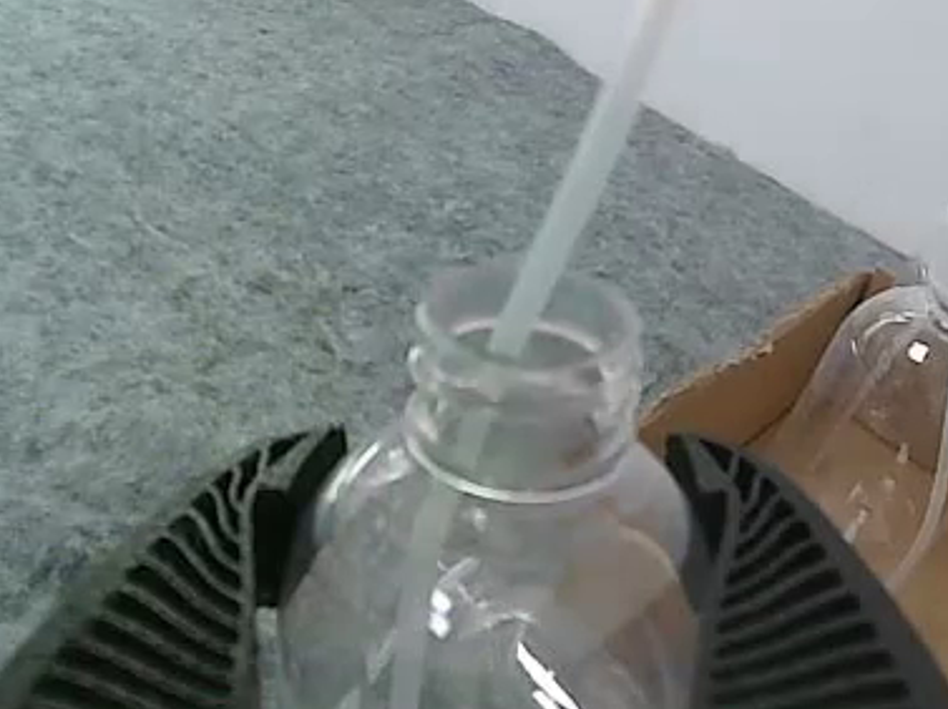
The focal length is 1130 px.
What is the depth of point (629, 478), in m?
0.113
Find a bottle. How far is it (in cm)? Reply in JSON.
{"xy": [556, 617], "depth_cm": 10.6}
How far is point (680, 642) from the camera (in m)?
0.110
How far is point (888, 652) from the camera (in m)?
0.089
